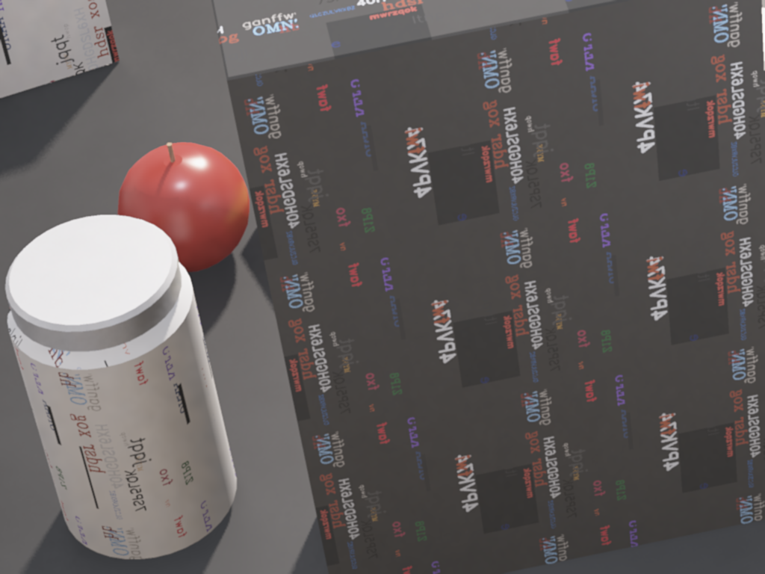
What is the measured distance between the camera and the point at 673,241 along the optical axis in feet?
3.371

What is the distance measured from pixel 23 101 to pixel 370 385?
44.3 centimetres

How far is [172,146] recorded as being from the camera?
1272mm

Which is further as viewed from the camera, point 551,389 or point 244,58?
point 551,389

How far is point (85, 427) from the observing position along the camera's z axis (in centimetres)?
110.7

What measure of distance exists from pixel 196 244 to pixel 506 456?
24.7 cm

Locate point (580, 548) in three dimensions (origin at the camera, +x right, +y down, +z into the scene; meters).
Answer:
(0.083, 0.110, 1.131)

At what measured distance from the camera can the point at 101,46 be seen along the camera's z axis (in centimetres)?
143.4

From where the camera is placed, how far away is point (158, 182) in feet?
4.169

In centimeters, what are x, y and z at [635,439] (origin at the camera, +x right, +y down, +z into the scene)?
(10.3, 6.2, 109.4)

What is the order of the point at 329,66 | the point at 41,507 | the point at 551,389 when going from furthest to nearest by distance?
the point at 41,507 → the point at 551,389 → the point at 329,66

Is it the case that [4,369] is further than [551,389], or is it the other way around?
[4,369]

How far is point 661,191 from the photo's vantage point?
1.011 metres

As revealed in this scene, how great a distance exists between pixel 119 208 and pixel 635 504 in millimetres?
314

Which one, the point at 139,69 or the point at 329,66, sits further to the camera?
the point at 139,69

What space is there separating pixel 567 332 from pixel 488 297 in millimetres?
39

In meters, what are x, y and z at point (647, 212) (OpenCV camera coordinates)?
(0.100, -0.028, 1.016)

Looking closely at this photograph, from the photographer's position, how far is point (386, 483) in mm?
1087

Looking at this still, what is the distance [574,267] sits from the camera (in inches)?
40.47

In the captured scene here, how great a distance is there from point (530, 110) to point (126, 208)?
35.2cm

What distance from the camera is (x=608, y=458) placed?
109.8 centimetres

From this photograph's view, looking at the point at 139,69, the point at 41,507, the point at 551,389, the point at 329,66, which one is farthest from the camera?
the point at 139,69
